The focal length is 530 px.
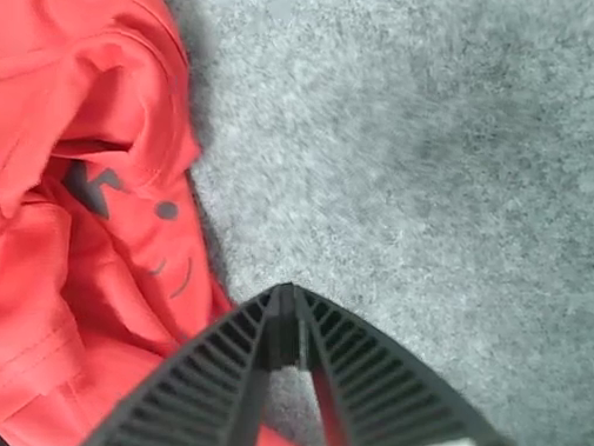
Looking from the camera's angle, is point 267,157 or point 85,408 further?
point 267,157

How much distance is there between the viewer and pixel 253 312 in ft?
0.39

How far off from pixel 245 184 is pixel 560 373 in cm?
15.1

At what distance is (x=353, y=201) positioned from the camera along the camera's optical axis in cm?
22.7

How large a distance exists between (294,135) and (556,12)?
0.389ft

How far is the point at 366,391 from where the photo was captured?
8.9cm

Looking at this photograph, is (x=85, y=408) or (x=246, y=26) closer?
(x=85, y=408)

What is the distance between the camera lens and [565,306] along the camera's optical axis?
0.684 ft

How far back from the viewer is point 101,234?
224 millimetres

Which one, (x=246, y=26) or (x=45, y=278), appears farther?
(x=246, y=26)

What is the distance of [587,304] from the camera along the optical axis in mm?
207

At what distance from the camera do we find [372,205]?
22.5cm

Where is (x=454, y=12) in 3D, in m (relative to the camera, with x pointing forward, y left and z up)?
(0.217, -0.066, 0.088)

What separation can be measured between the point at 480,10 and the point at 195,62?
12.6cm

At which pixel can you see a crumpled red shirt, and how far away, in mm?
(57,220), 210 mm

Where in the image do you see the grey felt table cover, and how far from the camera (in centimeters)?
(482, 125), 21.5 centimeters

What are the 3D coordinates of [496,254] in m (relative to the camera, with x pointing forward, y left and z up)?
(0.215, -0.082, -0.013)

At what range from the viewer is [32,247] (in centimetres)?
20.5

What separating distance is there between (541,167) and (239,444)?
17.5 cm
